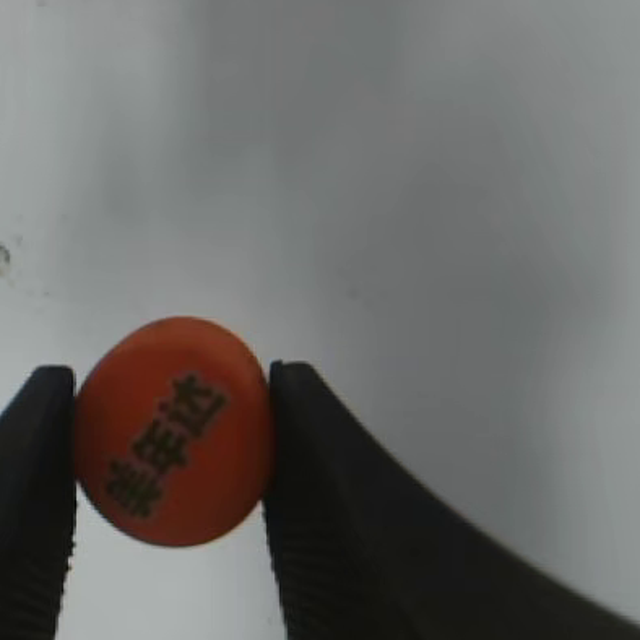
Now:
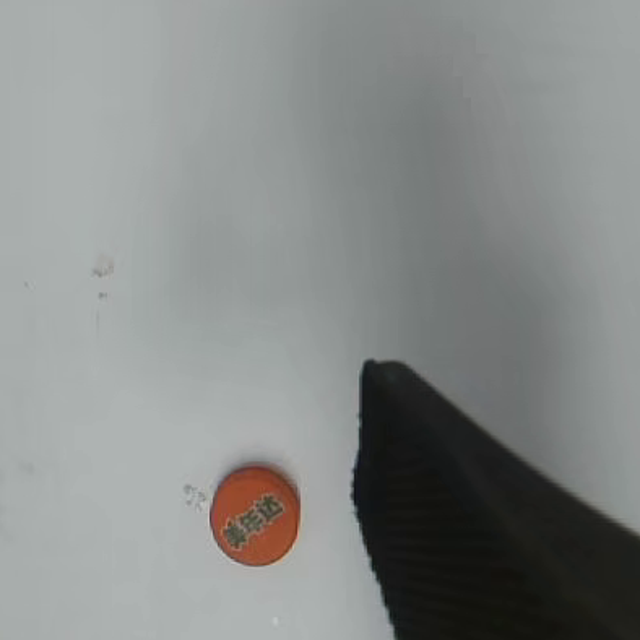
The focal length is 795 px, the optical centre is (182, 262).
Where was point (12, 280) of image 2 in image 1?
out of view
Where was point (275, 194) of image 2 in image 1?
out of view
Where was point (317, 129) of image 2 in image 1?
out of view
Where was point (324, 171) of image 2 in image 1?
out of view
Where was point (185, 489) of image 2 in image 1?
out of view
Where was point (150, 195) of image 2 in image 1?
out of view
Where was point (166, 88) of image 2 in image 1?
out of view
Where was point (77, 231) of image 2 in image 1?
out of view
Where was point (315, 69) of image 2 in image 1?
out of view
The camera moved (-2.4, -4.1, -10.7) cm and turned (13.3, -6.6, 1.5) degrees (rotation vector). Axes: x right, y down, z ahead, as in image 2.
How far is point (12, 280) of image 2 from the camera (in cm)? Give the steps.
Same point in image 1: out of view, so can't triangulate
Estimated depth ≈ 28.4 cm
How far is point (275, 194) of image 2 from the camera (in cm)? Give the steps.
Same point in image 1: out of view, so can't triangulate
Estimated depth ≈ 27.0 cm
